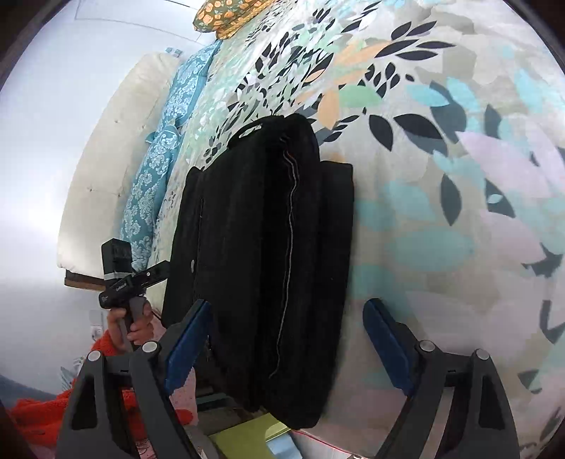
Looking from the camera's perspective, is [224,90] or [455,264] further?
[224,90]

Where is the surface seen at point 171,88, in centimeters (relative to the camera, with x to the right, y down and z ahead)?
(-74.9, -101.4, 100.6)

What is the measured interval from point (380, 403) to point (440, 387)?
5.7cm

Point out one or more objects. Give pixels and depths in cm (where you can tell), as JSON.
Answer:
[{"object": "orange knitted sleeve", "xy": [38, 409]}, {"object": "orange-flowered pillow", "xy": [226, 15]}, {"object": "turquoise damask-patterned cloth", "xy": [159, 155], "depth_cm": 77.6}, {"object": "pants", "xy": [268, 247]}, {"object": "small round button", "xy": [192, 265]}]

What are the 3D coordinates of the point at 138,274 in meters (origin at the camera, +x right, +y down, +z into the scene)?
(-0.220, 0.047, 0.269)

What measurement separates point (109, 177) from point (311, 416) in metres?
1.26

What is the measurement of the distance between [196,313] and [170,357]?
0.03 m

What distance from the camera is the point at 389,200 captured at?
113 millimetres

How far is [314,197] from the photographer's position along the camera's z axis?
12.4 cm

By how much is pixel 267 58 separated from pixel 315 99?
0.882ft

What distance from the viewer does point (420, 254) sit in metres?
0.09

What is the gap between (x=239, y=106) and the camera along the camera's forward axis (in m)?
0.37

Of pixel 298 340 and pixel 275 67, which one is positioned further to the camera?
pixel 275 67

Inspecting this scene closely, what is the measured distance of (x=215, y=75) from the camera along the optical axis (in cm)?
65.7

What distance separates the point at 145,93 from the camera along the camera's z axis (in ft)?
3.05

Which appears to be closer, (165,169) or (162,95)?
(165,169)

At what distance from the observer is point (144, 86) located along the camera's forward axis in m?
0.92

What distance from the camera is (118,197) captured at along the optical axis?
852 millimetres
